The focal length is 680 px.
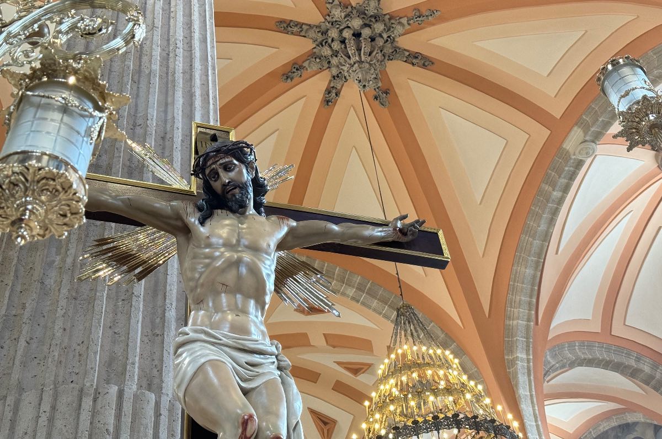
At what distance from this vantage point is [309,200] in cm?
912

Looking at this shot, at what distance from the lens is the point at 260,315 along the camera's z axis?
168cm

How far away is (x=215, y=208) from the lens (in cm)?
187

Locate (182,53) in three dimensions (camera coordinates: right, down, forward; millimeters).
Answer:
(-657, -735, 3020)

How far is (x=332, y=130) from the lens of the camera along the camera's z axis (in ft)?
29.1

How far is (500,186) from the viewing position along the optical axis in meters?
8.86

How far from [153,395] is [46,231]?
870mm

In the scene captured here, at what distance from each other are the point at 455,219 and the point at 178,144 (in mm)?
6788

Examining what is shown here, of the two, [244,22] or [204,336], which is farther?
[244,22]

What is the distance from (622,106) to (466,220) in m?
4.41

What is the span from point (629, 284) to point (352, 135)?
4.84 m

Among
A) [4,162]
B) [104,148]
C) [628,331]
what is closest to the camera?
[4,162]

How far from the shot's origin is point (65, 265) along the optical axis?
2.08 meters

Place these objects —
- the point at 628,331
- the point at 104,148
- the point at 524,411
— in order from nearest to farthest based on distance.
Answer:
the point at 104,148 → the point at 524,411 → the point at 628,331

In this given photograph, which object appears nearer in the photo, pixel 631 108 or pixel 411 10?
pixel 631 108

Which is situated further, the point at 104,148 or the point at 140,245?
the point at 104,148

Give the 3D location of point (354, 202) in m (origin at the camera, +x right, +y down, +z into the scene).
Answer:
(0.32, -0.23, 9.23)

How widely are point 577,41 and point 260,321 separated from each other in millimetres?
7385

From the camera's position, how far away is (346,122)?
8844mm

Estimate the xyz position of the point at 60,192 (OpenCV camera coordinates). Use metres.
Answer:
(-0.43, -0.04, 1.09)

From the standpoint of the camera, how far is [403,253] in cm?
222

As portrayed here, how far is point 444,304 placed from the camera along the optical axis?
354 inches

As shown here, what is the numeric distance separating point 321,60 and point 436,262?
6.40 metres
